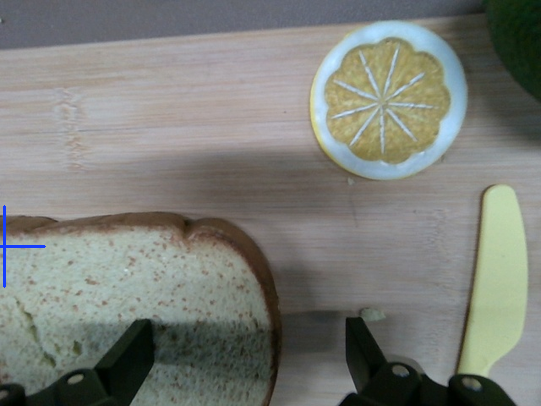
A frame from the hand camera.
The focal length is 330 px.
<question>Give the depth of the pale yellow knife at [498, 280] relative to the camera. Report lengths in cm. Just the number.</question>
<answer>13.7</answer>
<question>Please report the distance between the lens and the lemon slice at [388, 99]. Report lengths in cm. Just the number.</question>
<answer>12.4</answer>
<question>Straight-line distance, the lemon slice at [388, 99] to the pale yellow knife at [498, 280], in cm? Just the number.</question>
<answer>8.9</answer>
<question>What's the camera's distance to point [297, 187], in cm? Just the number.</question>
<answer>13.9</answer>
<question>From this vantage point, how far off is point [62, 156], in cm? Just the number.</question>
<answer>14.9</answer>
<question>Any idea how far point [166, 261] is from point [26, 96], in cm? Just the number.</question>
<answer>9.8</answer>
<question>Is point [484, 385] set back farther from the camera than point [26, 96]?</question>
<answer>No</answer>
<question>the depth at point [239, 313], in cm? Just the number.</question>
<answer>13.7</answer>
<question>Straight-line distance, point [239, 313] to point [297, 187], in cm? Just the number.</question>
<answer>5.8</answer>
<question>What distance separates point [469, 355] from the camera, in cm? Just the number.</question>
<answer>14.6</answer>
